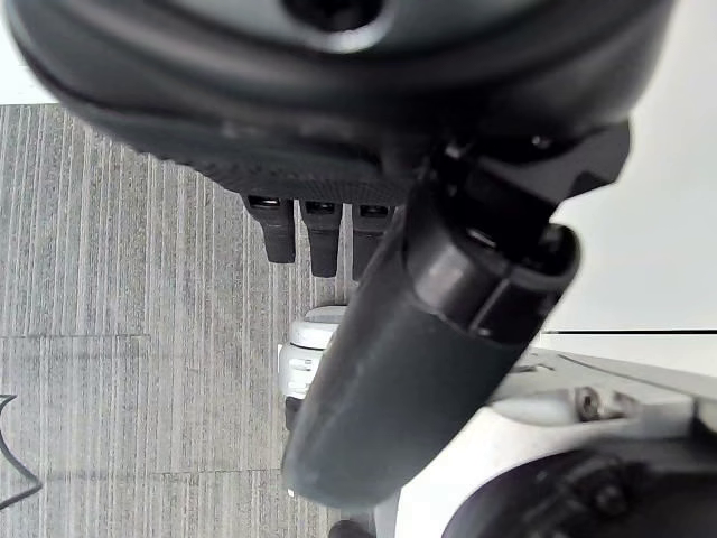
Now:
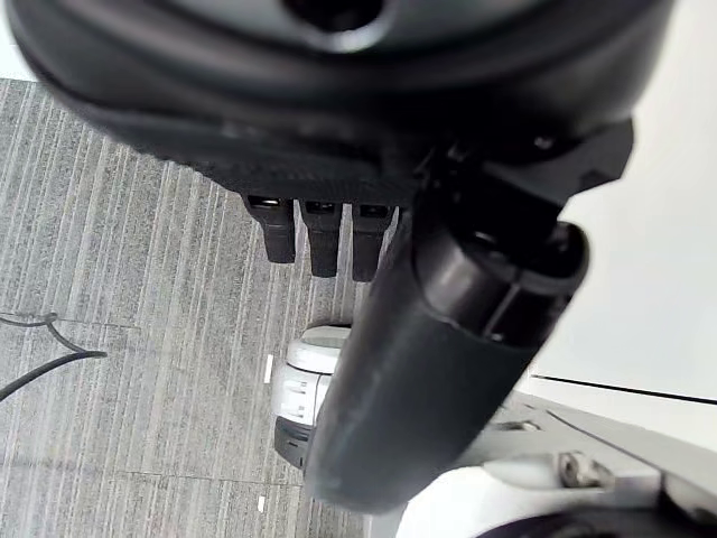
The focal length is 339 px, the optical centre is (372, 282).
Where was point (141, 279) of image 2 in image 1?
[143, 287]
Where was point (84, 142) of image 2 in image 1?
[66, 159]
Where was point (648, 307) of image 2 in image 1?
[652, 244]
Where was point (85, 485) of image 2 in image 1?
[120, 491]
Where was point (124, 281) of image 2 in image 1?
[127, 291]
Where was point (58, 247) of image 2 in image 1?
[58, 265]
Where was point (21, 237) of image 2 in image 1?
[21, 260]
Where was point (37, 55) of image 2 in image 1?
on the gripper
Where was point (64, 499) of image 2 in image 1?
[102, 506]
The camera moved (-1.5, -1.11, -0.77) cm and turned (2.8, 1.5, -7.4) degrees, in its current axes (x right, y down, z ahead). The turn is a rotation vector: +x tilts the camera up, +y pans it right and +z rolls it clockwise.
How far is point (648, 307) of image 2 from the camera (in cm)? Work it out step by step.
In image 1: (652, 244)
Lens distortion: small
Without the rotation = (652, 244) rotated by (-2.8, -1.5, 7.4) degrees = (638, 296)
Parallax in y = 296 − 307 = -11 px
Pixels from centre = 296 − 282 = 14 px
Depth = (focal length × move down − pixels from centre × move ahead) ÷ parallax = (339 × (-1.11) − 14 × (-0.77)) ÷ (-11) = (-376.29 − (-10.78)) ÷ (-11) = -365.51 ÷ (-11) = 33.2 cm
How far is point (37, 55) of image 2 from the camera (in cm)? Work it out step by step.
In image 1: it moves with the camera, so can't triangulate
Depth by eye ≈ 4.5 cm
